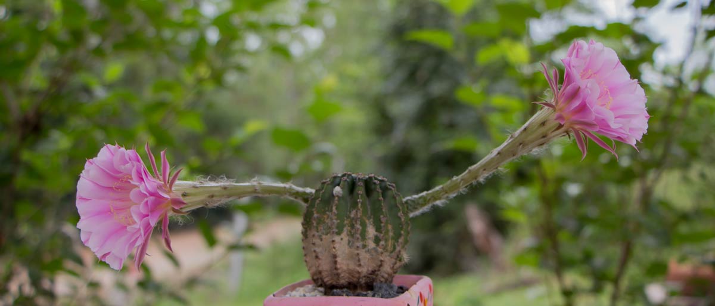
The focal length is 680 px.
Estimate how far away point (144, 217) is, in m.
0.46
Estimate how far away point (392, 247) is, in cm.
54.8
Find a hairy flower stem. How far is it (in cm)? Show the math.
Location: (493, 160)
Opposite edges: (410, 212), (557, 121)
Size in the image = sqrt((557 - 410)^2 + (212 - 121)^2) = 173 px
Physical size ≈ 13.3 cm
Depth = focal length * physical size / size in the image = 680 * 13.3 / 173 = 52.3 cm
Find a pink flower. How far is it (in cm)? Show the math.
Location: (124, 203)
Opposite edges: (111, 266), (133, 150)
Size in the image = sqrt((133 - 111)^2 + (266 - 150)^2) = 118 px
Physical size ≈ 8.2 cm
Depth = focal length * physical size / size in the image = 680 * 8.2 / 118 = 47.3 cm
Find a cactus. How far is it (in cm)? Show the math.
Location: (355, 231)
Opposite edges: (339, 287), (369, 175)
Size in the image = sqrt((369 - 339)^2 + (287 - 175)^2) = 116 px
Physical size ≈ 9.4 cm
Depth = focal length * physical size / size in the image = 680 * 9.4 / 116 = 55.1 cm
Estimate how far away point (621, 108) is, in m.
0.49
